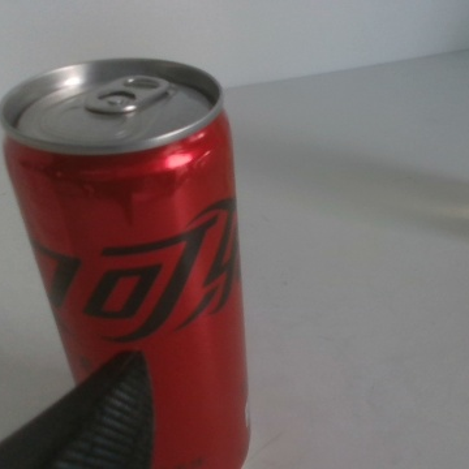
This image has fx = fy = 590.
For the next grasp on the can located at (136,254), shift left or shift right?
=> left
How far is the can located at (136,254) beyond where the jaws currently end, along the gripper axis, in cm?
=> 2.6
